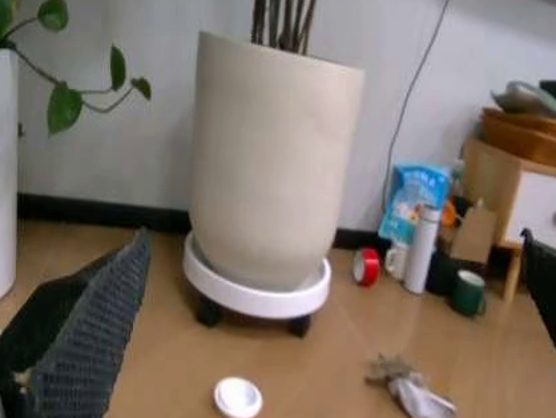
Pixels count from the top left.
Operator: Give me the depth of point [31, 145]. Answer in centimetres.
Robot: It's about 129.1 centimetres away.
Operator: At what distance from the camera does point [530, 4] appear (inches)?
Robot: The camera is 63.2 inches from point [530, 4].
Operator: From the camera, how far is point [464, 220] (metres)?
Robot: Depth: 1.403 metres.
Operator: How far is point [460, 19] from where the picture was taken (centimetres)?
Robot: The depth is 154.5 centimetres.
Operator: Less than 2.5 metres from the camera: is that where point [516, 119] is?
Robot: Yes
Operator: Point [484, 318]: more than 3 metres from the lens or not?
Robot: No
